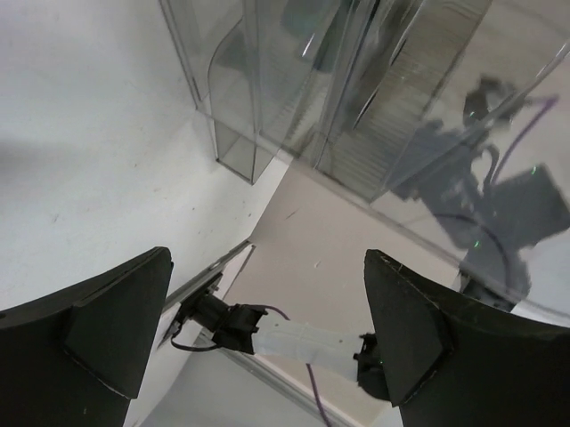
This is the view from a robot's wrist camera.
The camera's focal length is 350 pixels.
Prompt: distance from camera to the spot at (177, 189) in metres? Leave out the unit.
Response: 0.342

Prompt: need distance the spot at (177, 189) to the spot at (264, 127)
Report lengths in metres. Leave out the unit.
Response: 0.128

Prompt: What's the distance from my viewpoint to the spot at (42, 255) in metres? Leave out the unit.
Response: 0.216

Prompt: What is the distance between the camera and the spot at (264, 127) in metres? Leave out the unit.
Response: 0.257

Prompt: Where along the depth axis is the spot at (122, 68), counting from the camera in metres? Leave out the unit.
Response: 0.190

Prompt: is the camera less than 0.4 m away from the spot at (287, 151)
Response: yep

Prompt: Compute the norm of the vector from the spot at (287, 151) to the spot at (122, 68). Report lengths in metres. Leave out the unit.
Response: 0.124

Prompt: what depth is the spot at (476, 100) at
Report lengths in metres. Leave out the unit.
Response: 0.151

